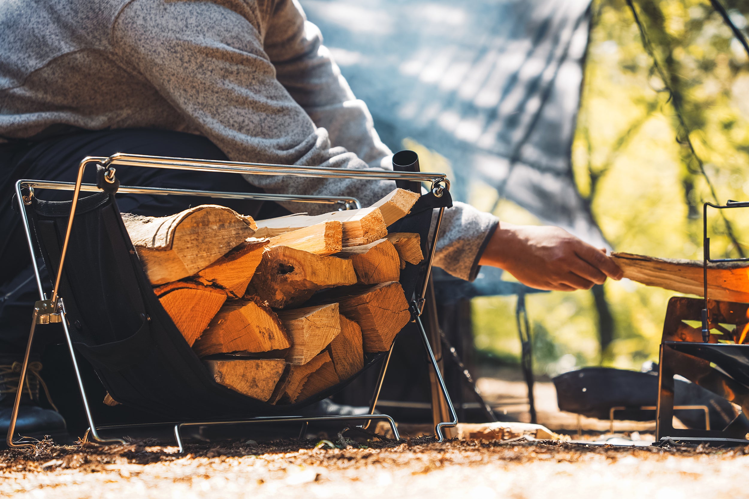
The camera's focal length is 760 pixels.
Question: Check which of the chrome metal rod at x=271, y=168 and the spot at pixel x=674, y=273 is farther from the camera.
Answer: spot at pixel x=674, y=273

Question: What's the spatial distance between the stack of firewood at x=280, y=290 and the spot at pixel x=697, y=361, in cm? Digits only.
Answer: 48.0

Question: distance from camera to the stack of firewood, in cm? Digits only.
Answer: 84.0

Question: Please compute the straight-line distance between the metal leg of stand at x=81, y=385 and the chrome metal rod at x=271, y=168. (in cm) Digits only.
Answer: 28.4

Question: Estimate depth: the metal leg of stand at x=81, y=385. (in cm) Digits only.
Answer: 74.4

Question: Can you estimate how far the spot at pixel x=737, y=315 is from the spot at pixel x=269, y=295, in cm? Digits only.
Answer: 56.8

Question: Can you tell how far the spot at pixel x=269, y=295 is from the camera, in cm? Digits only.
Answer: 84.4

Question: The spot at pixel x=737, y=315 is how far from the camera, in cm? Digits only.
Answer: 92.6

